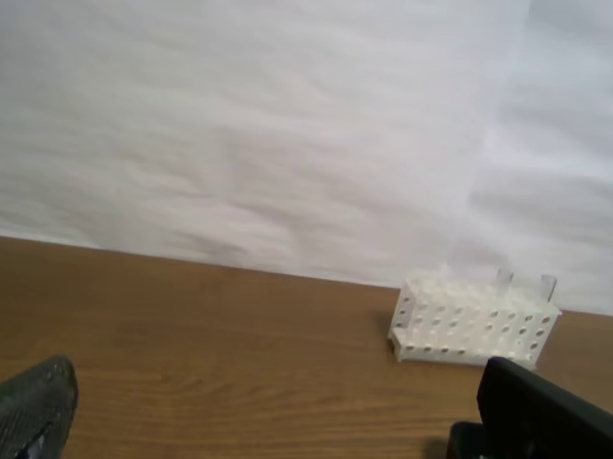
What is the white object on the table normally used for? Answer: It is used to hold test tubes or small vials upright.
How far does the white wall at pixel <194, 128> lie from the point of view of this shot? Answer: About 0.575 m
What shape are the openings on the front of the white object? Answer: Round
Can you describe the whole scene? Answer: A brown wood-grain tabletop stands in front of a plain white backdrop. A white rack with rows of holes sits toward the right, with a couple of clear tubes sticking up from it. Dark gripper fingers show at the lower left and lower right edges.
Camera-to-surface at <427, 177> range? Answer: About 0.625 m
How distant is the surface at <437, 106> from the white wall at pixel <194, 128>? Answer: About 0.339 m
